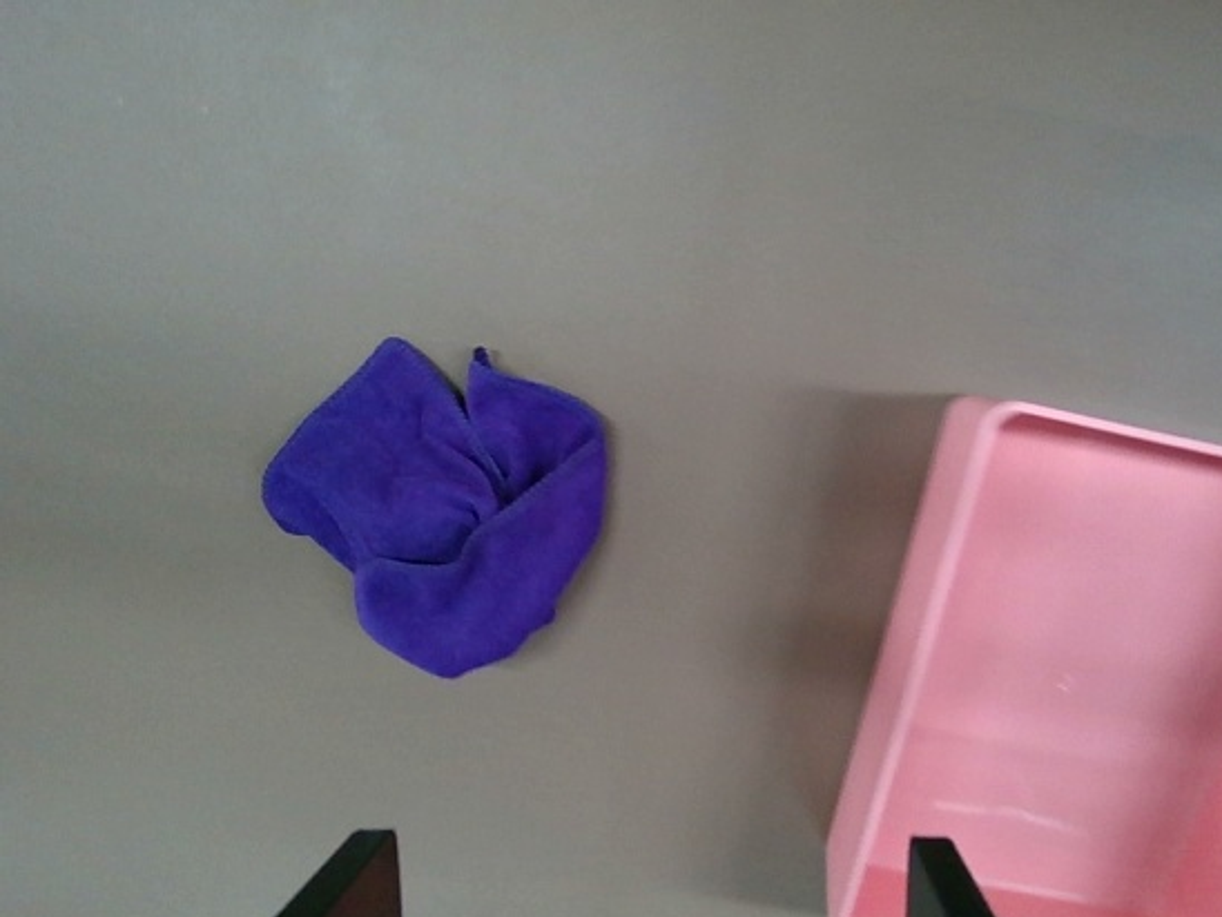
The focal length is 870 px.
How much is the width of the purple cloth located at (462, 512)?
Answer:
6.4 inches
